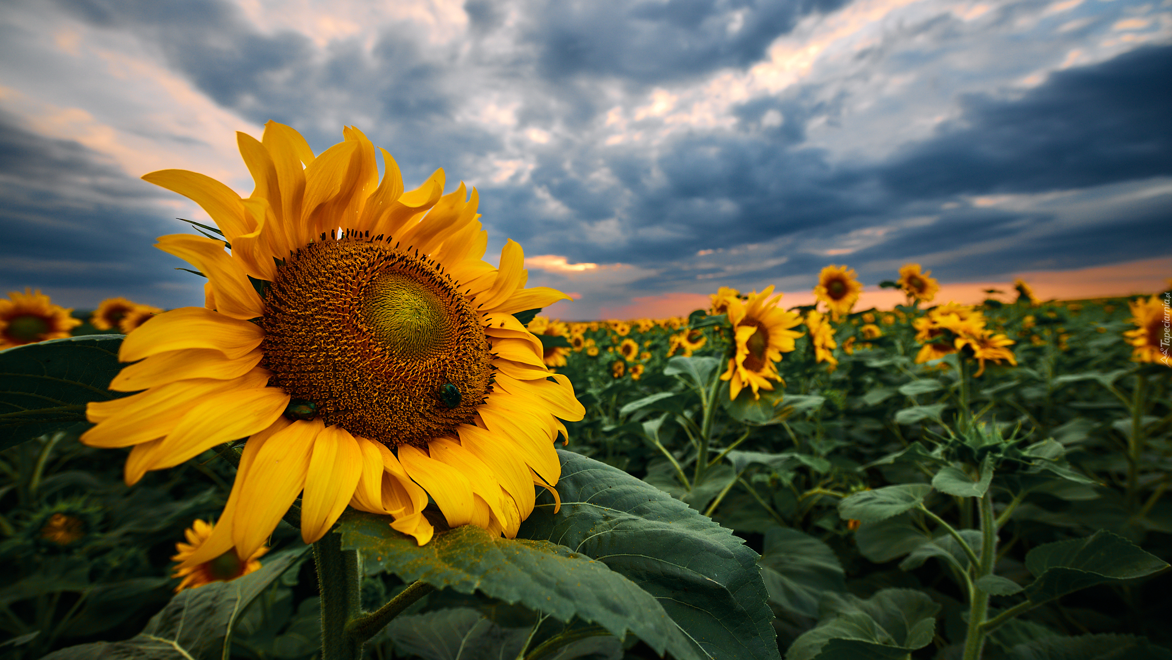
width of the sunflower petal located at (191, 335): 2.1 cm
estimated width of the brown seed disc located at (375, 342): 11.6 cm
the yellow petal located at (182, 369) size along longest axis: 7.7 cm
